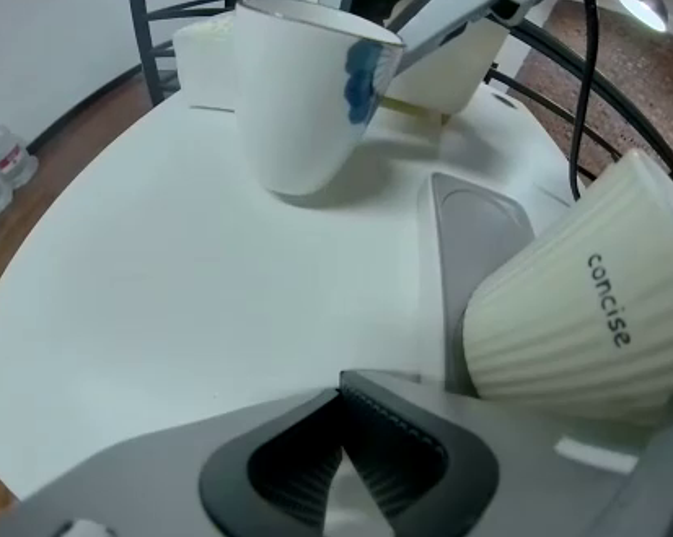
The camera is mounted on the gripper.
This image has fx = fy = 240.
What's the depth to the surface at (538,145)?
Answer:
12.5 in.
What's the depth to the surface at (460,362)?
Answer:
4.1 in.
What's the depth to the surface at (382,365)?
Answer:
4.5 in.
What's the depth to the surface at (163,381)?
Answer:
3.6 in.
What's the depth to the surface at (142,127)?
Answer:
6.8 in.
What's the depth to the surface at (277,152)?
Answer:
4.5 in.
